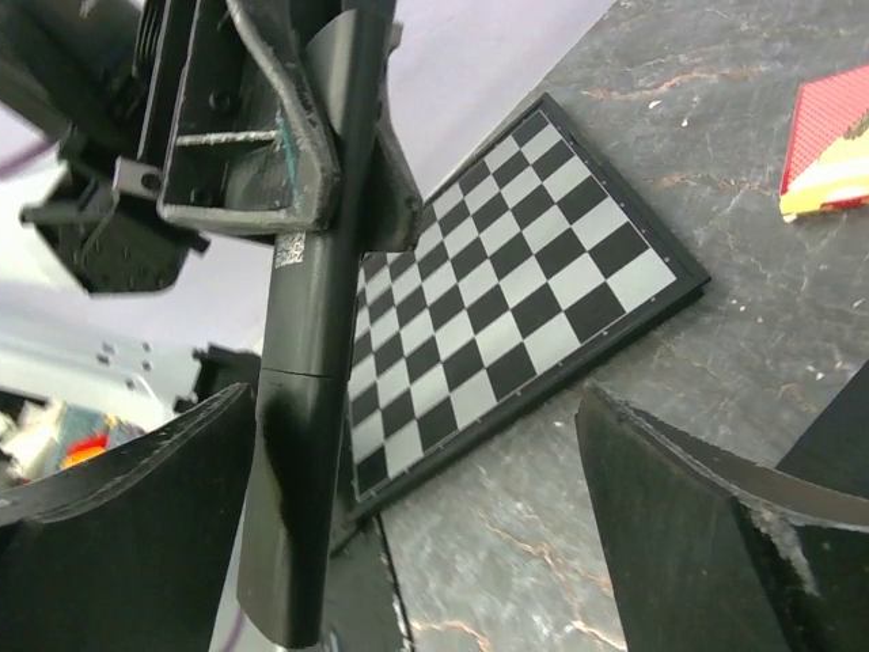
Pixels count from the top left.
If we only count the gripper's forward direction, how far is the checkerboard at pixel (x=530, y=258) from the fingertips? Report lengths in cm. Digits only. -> 25.4
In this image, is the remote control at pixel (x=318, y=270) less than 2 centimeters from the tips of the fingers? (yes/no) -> No.
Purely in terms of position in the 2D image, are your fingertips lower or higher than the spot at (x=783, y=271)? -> Lower.
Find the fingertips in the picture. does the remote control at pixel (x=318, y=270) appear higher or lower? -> Higher.
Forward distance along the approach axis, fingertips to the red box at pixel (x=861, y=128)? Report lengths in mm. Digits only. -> 207
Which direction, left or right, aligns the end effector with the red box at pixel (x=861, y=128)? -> right
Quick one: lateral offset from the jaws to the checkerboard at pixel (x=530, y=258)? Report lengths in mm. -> right by 87
